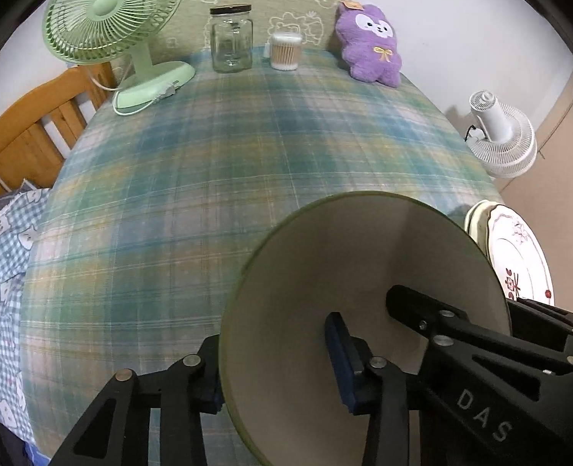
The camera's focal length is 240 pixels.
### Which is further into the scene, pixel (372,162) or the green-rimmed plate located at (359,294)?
pixel (372,162)

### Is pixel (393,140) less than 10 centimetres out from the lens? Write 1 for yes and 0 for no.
0

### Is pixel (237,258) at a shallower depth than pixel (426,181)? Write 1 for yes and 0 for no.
1

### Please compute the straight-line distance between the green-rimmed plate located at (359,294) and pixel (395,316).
around 2.5 centimetres

